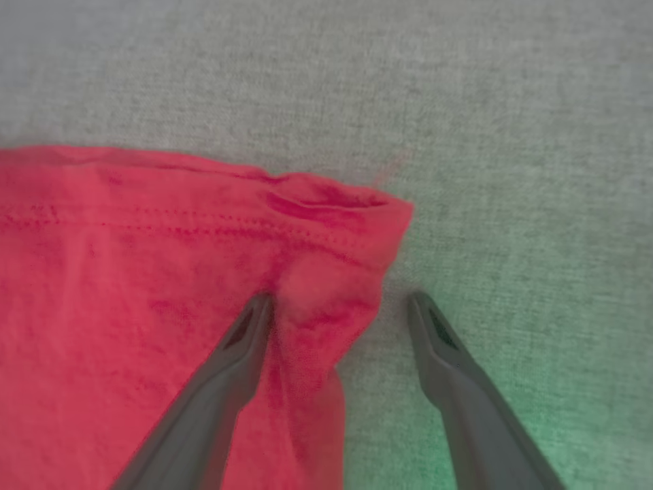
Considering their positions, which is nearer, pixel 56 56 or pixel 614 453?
pixel 614 453

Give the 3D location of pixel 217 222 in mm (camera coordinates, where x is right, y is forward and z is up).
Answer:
(-35, 109, 7)

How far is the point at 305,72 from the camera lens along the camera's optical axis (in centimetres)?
11.7

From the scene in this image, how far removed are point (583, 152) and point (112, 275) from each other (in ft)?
0.518

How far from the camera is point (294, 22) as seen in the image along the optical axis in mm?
118

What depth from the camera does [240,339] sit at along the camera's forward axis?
0.292 ft

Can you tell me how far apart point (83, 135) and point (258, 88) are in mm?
70

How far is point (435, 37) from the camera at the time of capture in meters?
0.111

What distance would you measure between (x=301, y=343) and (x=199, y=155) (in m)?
0.074

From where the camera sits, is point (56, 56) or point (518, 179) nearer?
point (518, 179)

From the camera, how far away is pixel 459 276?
10.6cm

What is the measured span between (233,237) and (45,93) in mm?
102

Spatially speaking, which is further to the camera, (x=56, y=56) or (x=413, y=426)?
(x=56, y=56)

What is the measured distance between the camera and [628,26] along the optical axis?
102 millimetres

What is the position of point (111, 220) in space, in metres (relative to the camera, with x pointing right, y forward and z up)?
(-0.070, 0.110, 0.008)

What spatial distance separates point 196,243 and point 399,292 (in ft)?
0.227

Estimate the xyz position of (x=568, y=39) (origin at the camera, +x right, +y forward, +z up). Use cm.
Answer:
(7.8, 10.4, 6.7)

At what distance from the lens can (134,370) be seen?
4.42 inches

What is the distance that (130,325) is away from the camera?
115mm

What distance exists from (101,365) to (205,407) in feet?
0.231

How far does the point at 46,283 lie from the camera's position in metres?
0.116
